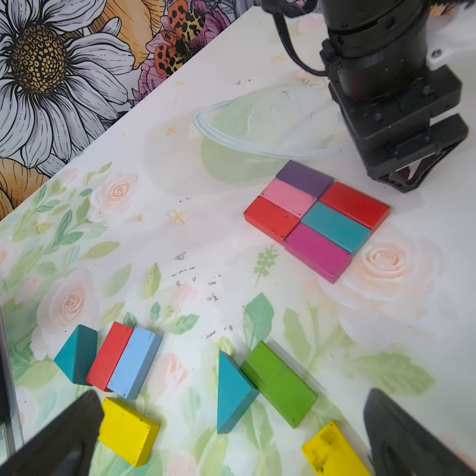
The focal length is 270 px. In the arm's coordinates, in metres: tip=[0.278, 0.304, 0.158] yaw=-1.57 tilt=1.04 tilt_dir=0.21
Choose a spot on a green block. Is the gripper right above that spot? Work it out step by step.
Green block: at (277, 384)
Where the gripper would land: (289, 413)
Offset right in the image ≈ -0.008 m
Offset up in the image ≈ 0.019 m
Image right, in the arm's axes = (cos(yaw), sin(yaw)) = (cos(-1.57), sin(-1.57)) = (0.001, -1.000)
Image up, in the arm's axes = (-sin(yaw), cos(yaw)) = (1.000, 0.001)
Move = offset right · image right + offset up · image up = -0.008 · (0.001, -1.000) + 0.019 · (1.000, 0.001) = (0.019, 0.008) m
New position = tip + move = (0.278, 0.304) + (0.019, 0.008) = (0.297, 0.312) m
Distance to move = √(0.019² + 0.008²) = 0.021 m
Lined up (within 0.02 m)? 0.021 ≥ 0.02, so no
